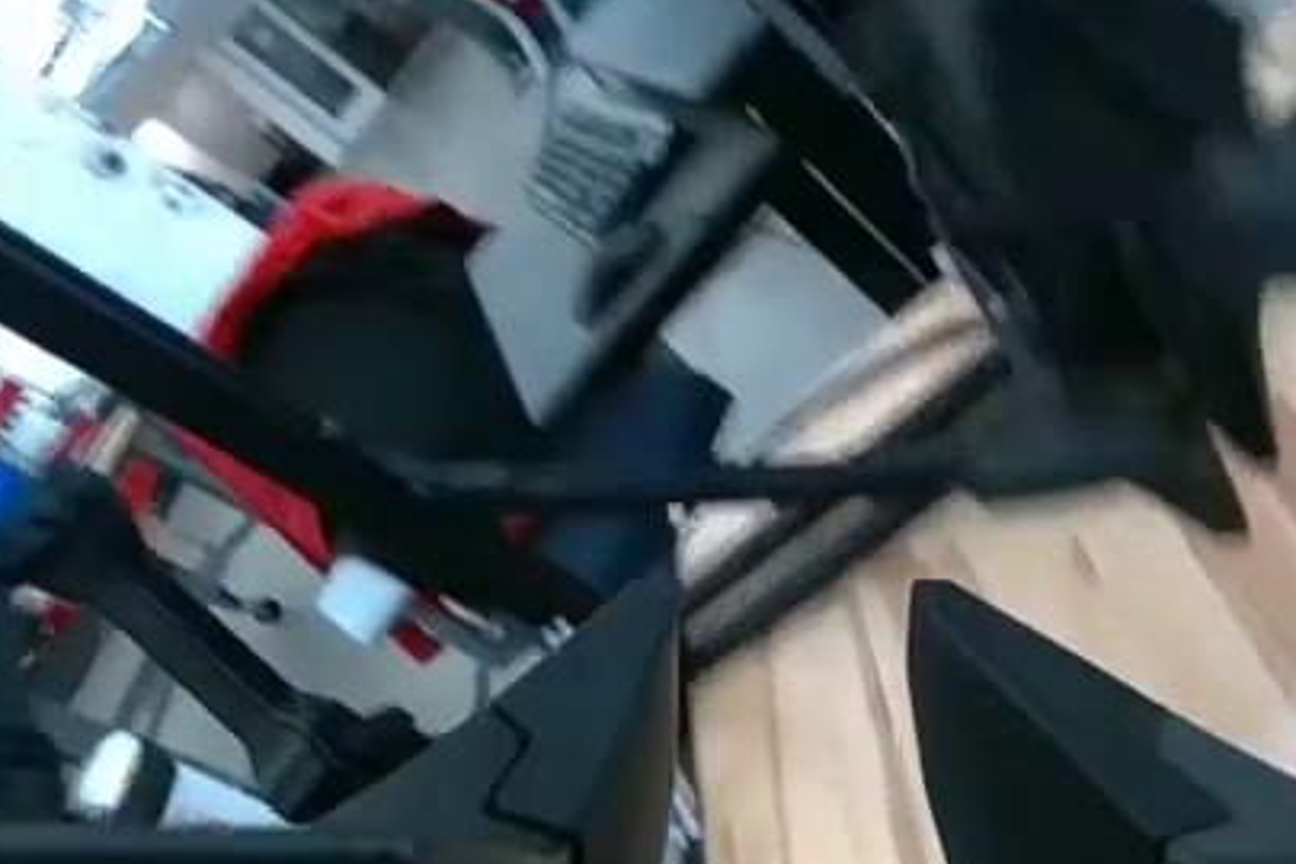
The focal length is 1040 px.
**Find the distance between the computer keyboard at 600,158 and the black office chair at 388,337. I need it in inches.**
25

